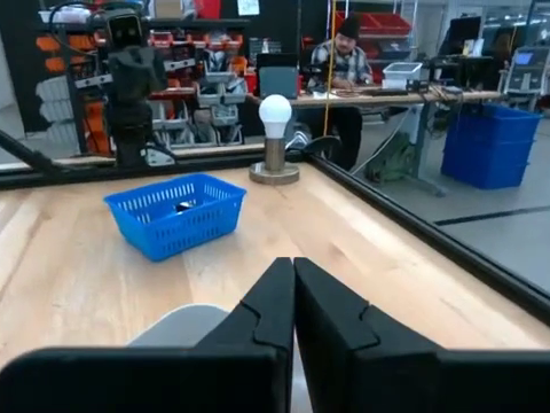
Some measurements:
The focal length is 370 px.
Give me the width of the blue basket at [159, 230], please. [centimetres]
15.6 cm

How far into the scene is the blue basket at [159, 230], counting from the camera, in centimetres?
41.6 cm

